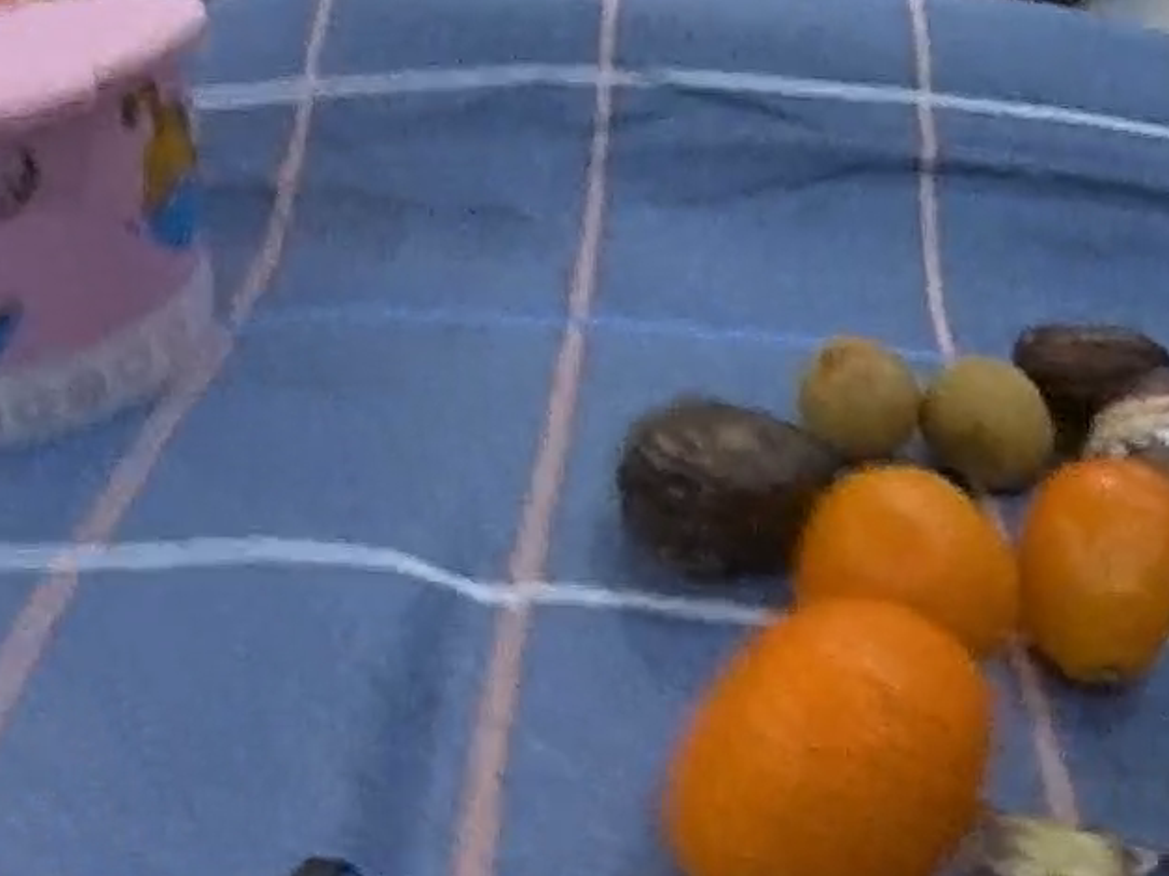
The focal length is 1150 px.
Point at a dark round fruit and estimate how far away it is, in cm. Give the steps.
Location: (716, 489)
Edges: (672, 567), (758, 410)
Apparent span = sqrt((758 - 672)^2 + (567 - 410)^2) = 179 px
Real span ≈ 3.3 cm
Depth = focal length * real span / apparent span = 1150 * 3.3 / 179 = 21.2 cm
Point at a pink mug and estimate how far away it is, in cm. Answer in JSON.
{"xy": [2, 161], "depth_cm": 18.0}
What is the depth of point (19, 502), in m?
0.206
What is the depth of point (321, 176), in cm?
30.0
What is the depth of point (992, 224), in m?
0.306
